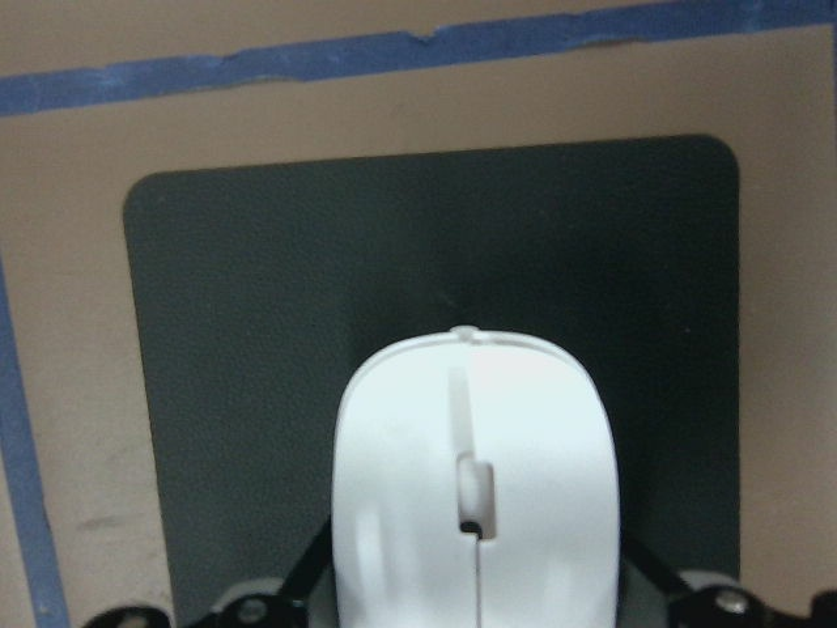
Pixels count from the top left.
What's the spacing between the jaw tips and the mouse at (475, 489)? 45 mm
